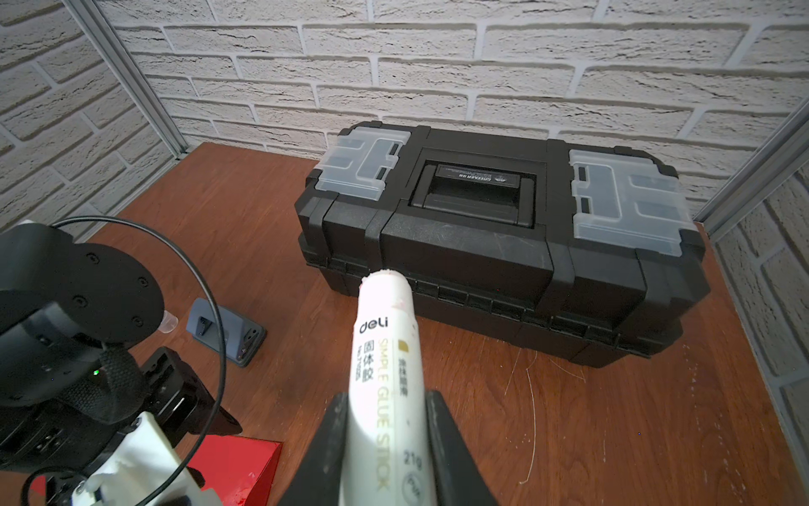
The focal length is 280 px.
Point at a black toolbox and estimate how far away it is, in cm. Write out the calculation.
Position in the image: (480, 244)
Opposite edges: (299, 220), (700, 267)
Apparent span = √((700 − 299)² + (267 − 220)²) = 404 px
Physical span ≈ 37.2 cm
Depth = focal length × physical span / apparent span = 280 × 37.2 / 404 = 25.8 cm
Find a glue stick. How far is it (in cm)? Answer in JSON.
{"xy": [384, 333], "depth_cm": 9.5}
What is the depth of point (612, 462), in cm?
29.8
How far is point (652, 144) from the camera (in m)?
0.44
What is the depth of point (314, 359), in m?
0.39
